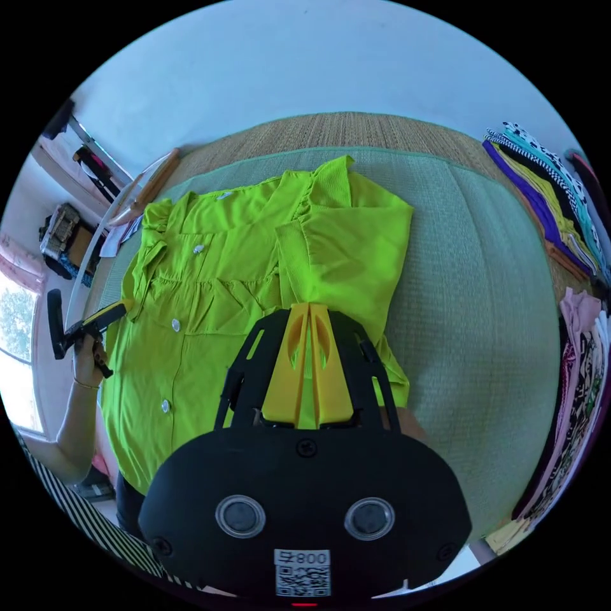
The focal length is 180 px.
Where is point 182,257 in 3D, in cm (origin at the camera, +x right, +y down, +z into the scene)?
(-29.3, -12.8, 34.8)

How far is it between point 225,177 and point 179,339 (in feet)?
1.532

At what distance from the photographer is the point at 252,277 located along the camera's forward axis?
29.1cm

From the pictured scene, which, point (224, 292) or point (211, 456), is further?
point (224, 292)

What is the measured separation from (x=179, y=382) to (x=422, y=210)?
0.556m

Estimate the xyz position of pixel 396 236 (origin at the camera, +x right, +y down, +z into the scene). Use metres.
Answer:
(0.134, -0.115, 0.238)

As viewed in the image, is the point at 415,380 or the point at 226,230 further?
the point at 226,230

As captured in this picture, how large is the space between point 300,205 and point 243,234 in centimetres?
12.5

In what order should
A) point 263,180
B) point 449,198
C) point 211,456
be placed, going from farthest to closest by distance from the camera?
point 263,180
point 449,198
point 211,456

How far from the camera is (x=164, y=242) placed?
36.3 cm

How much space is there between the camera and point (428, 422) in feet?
0.600

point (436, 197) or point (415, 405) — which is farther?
point (436, 197)

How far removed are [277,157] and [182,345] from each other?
522mm

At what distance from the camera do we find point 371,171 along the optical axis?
0.994 feet

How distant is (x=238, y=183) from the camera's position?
381 mm

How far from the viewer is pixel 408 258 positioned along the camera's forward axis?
0.799ft

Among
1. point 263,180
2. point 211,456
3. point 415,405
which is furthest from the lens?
point 263,180

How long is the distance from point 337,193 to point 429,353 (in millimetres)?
295

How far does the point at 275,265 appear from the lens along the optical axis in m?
0.287

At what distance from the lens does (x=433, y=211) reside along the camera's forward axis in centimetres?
25.3

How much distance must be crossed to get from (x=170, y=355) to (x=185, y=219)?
361 millimetres

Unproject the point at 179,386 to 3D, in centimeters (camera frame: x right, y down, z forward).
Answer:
(-24.3, 14.1, 27.1)

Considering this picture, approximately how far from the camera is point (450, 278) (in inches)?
8.72
